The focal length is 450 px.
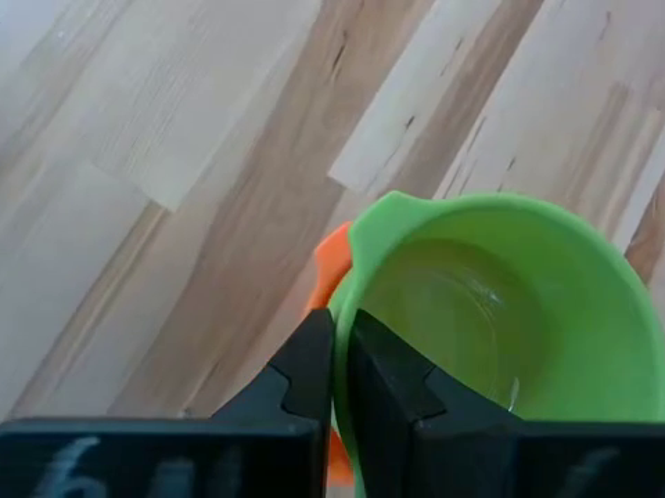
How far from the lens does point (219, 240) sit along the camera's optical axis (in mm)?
179

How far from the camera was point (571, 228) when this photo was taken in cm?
11.3

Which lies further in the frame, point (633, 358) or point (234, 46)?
point (234, 46)

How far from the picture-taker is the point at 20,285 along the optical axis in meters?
0.164

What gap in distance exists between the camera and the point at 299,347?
82 millimetres

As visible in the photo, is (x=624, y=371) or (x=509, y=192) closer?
(x=624, y=371)

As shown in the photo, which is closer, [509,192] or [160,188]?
[160,188]

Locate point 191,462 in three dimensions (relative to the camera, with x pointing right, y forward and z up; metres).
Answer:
(-0.011, 0.035, -0.017)

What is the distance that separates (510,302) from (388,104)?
4.10 inches

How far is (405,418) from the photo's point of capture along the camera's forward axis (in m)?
0.061

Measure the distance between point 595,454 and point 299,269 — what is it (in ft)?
0.494

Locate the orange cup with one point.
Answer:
[330, 270]

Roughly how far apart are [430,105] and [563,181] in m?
0.069

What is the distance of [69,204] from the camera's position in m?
0.171

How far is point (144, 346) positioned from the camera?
0.556 ft

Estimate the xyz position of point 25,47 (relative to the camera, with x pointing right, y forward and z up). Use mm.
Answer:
(-127, 175, 83)

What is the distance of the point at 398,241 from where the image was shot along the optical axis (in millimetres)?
101

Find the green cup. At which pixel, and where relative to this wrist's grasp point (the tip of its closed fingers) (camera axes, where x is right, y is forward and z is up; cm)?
(506,318), offset (5.1, 3.1, -0.2)
